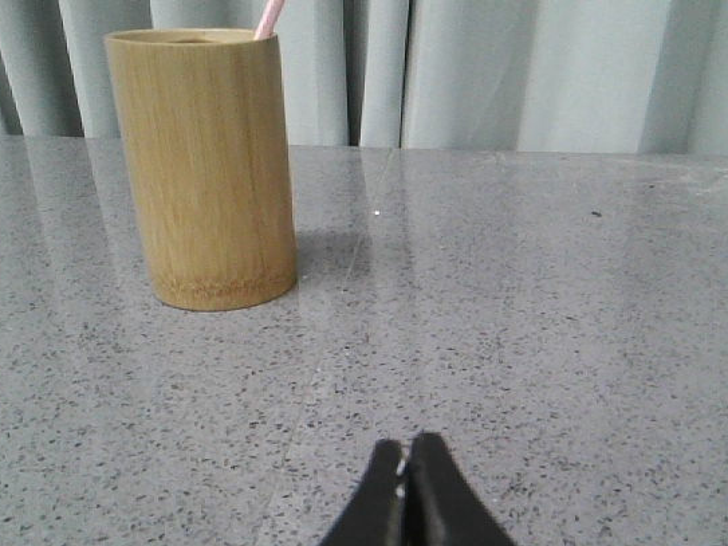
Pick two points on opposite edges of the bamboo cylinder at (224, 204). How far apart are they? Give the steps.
Real span ~ 15.0 cm
Edge pixels: (196, 28), (241, 308)
Apparent span = sqrt((241 - 196)**2 + (308 - 28)**2) = 284 px
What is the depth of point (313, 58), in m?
0.635
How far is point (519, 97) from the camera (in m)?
0.677
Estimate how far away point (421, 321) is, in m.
0.335
